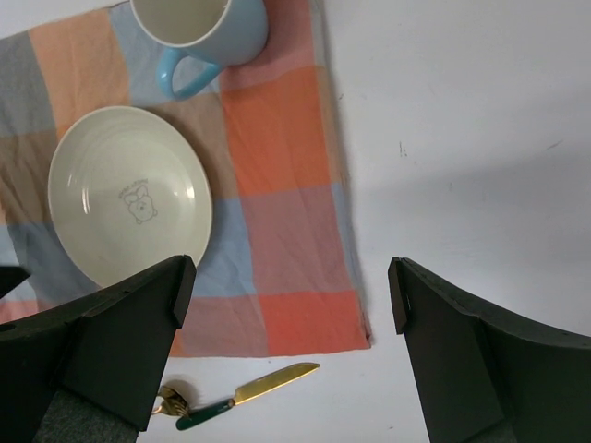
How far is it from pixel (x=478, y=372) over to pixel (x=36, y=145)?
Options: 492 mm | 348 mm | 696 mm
492 mm
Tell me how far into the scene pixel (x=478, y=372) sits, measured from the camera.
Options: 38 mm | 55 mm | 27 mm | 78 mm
78 mm
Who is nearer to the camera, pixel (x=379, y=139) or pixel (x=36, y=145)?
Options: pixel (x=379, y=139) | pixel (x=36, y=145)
pixel (x=379, y=139)
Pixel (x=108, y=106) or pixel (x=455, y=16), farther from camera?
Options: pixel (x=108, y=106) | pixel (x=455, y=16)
pixel (x=108, y=106)
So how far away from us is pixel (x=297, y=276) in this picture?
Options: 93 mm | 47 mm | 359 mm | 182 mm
359 mm
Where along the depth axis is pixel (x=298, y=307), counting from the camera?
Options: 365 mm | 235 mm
365 mm
